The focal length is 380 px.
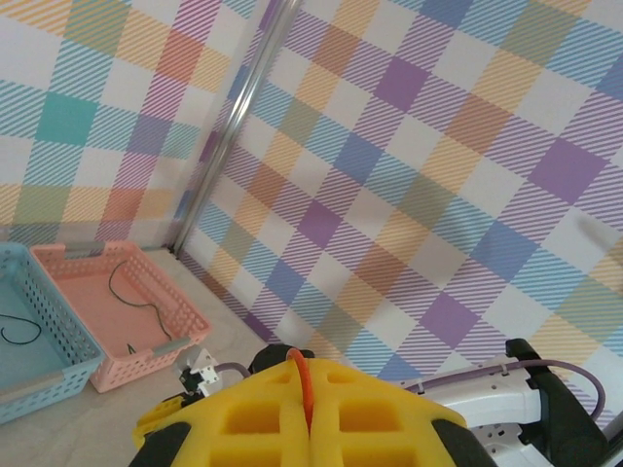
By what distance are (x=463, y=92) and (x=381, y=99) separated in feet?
0.540

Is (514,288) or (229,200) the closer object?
(514,288)

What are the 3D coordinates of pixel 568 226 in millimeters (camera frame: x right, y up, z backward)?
(464, 15, -670)

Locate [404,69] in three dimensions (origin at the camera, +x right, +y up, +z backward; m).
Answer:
(0.202, 0.339, -0.780)

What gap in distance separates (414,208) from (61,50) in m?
0.682

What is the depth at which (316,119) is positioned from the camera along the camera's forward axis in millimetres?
882

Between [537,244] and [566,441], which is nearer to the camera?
[566,441]

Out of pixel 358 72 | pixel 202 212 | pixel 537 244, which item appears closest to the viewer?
pixel 537 244

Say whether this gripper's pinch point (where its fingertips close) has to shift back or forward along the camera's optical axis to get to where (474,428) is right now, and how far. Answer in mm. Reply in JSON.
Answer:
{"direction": "forward", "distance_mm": 365}

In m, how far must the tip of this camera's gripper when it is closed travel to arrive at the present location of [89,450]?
0.574

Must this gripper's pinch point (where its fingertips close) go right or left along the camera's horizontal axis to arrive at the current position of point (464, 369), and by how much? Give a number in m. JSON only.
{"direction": "right", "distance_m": 0.188}

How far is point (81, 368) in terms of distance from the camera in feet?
1.703

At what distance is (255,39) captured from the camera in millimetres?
886

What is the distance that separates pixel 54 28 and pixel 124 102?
17.0cm

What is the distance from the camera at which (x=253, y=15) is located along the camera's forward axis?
2.755ft

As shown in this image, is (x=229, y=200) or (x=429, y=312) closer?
(x=429, y=312)

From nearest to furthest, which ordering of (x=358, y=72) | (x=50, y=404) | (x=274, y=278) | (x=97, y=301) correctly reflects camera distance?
(x=50, y=404)
(x=97, y=301)
(x=358, y=72)
(x=274, y=278)

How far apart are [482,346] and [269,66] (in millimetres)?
786

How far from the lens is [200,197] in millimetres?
1030

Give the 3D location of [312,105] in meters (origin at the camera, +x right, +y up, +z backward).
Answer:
(0.016, 0.299, -0.883)

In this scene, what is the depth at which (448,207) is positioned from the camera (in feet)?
2.501

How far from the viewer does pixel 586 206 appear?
0.655 meters

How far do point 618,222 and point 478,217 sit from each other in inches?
8.55

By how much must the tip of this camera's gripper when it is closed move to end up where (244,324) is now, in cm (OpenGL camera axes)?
(-14.9, -18.2, -83.2)

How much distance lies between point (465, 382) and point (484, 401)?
27 millimetres

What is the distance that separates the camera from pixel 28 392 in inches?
18.21

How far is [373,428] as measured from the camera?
0.071 m
